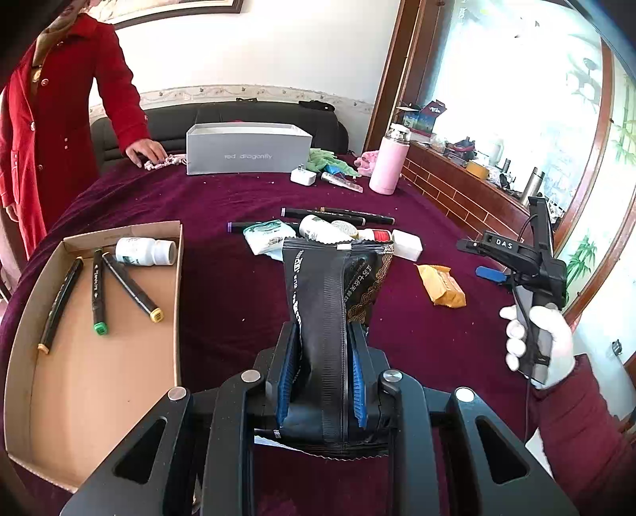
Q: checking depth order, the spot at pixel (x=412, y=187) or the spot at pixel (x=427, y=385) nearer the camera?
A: the spot at pixel (x=427, y=385)
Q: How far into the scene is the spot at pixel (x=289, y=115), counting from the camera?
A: approx. 135.3 centimetres
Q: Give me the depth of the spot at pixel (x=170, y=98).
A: approx. 109.0 centimetres
